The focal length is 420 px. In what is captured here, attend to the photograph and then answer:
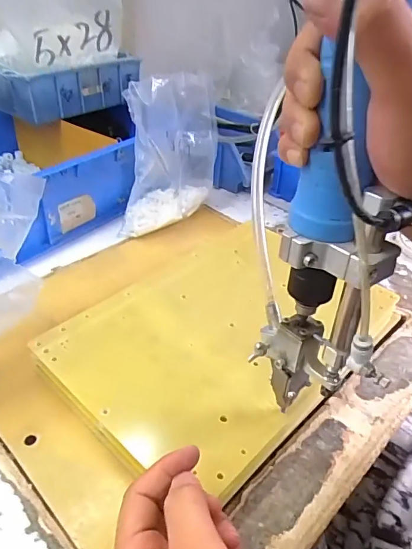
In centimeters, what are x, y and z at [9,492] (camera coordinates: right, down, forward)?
(-13.4, 14.9, 28.2)

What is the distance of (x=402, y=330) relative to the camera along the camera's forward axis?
1.429 ft

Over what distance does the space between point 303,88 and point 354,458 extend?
267mm

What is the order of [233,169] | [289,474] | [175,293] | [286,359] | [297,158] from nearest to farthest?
[297,158]
[286,359]
[289,474]
[175,293]
[233,169]

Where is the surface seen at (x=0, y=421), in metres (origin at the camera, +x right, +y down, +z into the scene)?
(-0.161, 0.116, 0.327)

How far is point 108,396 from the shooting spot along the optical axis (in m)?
0.313

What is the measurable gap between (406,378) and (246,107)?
0.586 m

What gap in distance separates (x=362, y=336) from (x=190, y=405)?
14.5cm

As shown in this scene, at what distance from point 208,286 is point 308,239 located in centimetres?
21.7

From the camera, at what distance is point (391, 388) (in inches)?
14.59

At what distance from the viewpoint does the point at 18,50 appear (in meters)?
0.525

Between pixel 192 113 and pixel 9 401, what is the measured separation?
376mm

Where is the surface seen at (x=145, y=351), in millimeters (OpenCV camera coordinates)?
(-51, 65, 349)

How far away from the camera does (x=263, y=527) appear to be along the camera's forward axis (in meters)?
0.273

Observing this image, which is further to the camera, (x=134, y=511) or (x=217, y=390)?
(x=217, y=390)

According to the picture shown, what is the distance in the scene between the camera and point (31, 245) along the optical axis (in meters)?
0.483

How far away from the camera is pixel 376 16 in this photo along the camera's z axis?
144 millimetres

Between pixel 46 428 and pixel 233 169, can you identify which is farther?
pixel 233 169

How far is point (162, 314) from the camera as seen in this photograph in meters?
0.385

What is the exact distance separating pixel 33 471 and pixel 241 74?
0.718 meters

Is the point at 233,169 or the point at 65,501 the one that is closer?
the point at 65,501

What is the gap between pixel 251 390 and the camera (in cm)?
32.2

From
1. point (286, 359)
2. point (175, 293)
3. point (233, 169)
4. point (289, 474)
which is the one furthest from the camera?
point (233, 169)
